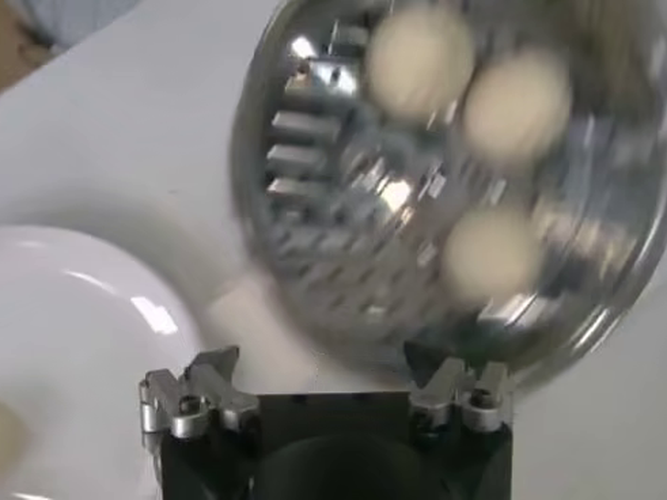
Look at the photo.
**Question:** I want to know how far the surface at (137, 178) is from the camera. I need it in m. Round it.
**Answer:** ~0.44 metres

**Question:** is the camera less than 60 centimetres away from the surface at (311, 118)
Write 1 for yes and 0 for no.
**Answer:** 1

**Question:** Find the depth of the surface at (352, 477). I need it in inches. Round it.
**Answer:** ~5 inches

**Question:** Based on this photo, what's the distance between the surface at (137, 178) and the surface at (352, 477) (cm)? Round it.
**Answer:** ~39 centimetres

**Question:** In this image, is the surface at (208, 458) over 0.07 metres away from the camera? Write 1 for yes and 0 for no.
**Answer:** 1

